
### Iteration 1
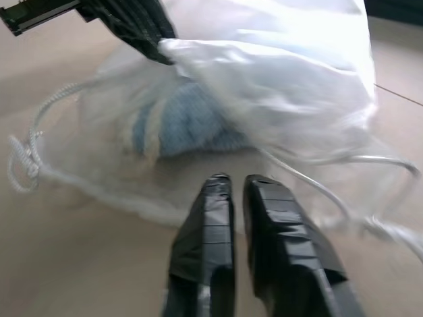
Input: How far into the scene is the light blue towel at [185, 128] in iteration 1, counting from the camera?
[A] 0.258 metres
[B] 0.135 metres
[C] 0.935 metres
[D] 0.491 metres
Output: B
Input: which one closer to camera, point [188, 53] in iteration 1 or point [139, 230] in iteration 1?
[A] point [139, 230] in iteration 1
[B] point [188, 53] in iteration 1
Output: B

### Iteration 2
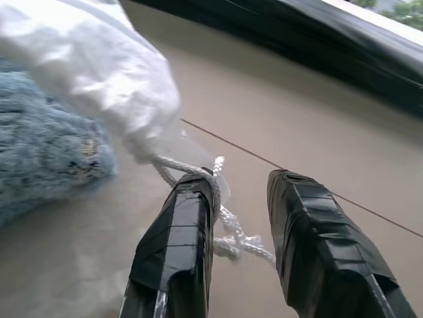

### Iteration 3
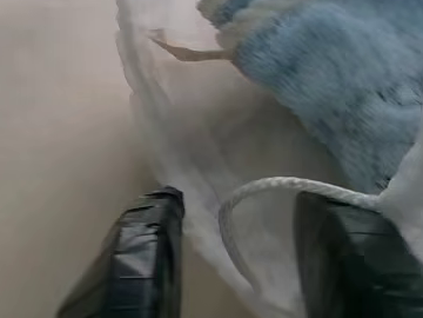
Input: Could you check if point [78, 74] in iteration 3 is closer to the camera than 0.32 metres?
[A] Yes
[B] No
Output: A
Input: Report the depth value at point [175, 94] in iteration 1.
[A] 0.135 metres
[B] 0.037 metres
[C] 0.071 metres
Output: A
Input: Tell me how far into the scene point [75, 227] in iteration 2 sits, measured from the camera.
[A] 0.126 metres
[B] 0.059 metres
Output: A
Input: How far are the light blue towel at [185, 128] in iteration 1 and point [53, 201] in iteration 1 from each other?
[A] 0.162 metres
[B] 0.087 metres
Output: B
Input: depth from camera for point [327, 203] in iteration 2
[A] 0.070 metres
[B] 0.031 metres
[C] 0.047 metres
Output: A
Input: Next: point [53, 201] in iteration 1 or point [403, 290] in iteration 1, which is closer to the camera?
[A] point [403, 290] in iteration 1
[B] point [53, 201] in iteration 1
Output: A
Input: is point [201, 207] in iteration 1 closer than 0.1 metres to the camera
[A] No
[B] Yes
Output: B
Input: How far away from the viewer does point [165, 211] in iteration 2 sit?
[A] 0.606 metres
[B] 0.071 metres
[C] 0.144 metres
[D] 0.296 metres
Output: B
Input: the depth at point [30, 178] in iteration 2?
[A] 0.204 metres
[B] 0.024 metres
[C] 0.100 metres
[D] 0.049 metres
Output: C
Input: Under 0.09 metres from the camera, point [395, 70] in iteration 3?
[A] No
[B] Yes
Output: A
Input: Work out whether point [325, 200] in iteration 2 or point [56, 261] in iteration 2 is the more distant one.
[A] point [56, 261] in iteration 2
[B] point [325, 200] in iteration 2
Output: A
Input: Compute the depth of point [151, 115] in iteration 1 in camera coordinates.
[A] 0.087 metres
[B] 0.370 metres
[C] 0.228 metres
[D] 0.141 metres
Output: D
